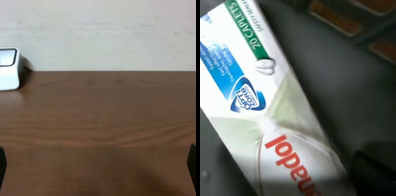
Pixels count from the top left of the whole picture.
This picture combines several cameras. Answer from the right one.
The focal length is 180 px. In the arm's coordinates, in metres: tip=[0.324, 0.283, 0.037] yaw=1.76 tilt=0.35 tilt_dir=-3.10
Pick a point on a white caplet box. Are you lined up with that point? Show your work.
White caplet box: at (260, 103)
Going straight down, the gripper lands at: (270, 160)
Gap right in the image ≈ -0.006 m
Gap up in the image ≈ 0.033 m
Image right, in the arm's axes = (cos(yaw), sin(yaw)) = (cos(1.76), sin(1.76)) = (-0.188, 0.982)
Image up, in the arm's axes = (-sin(yaw), cos(yaw)) = (-0.982, -0.188)
Move = gap right × image right + gap up × image up = -0.006 × (-0.188, 0.982) + 0.033 × (-0.982, -0.188) = (-0.031, -0.012) m
Target = tip + move = (0.324, 0.283) + (-0.031, -0.012) = (0.293, 0.271) m
Length of the move = √((-0.031)² + (-0.012)²) = 0.033 m
Lined up (within 0.02 m)? 0.033 ≥ 0.02, so no
